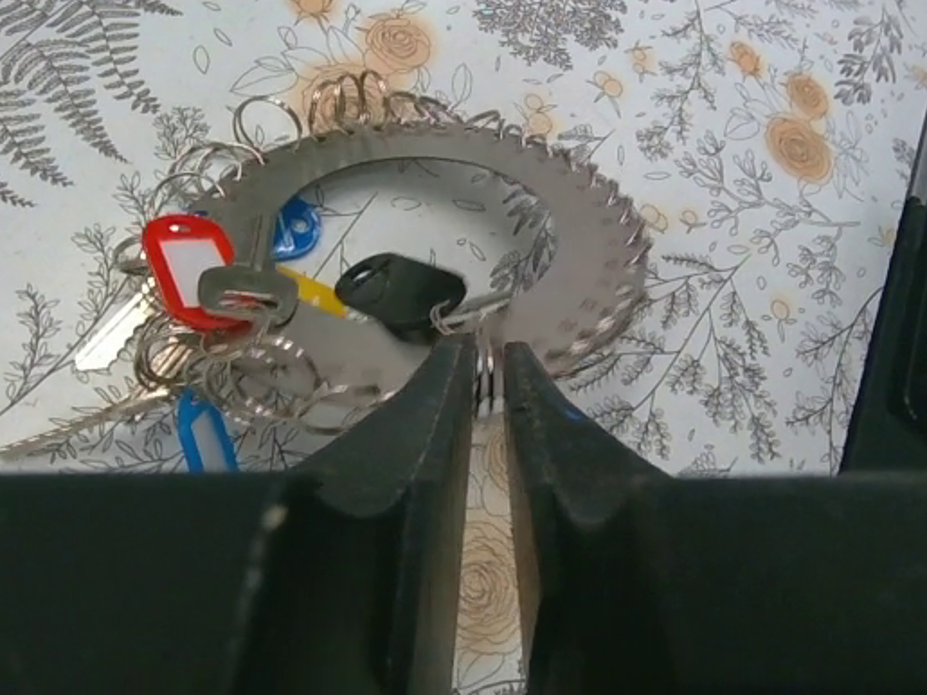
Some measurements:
- tool tip to the red key at [186, 245]: 9.0 cm
- the blue key at [209, 451] sideways correction: 7.2 cm to the left
- the blue key at [209, 451] depth: 18.3 cm
